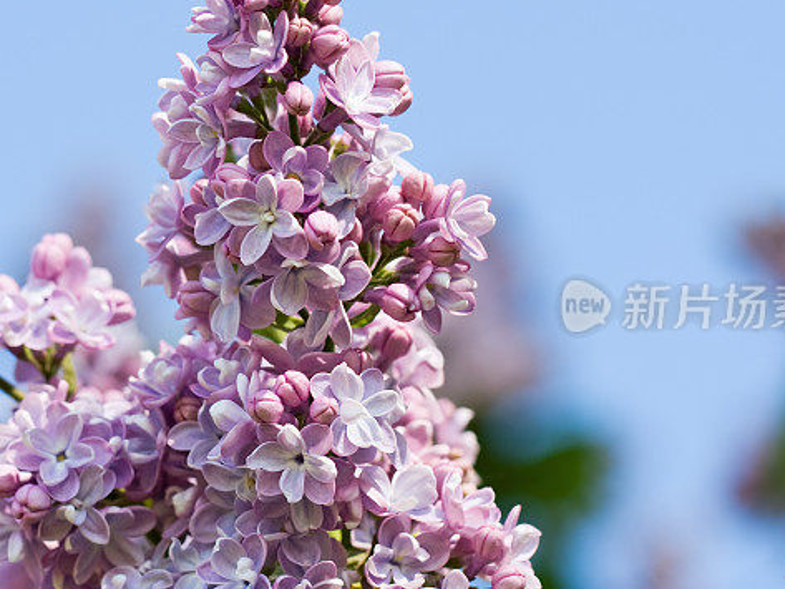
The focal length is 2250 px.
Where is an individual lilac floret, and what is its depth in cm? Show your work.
Location: (297, 465)
Endpoints: (253, 452), (334, 477)
Span in pixels = sqrt((334 - 253)**2 + (477 - 452)**2) = 85 px
Actual span ~ 1.8 cm
Distance from the camera = focal length * actual span / span in pixels = 2250 * 1.8 / 85 = 47.6 cm
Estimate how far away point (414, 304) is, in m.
0.500
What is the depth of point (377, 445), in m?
0.480
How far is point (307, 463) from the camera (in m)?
0.475
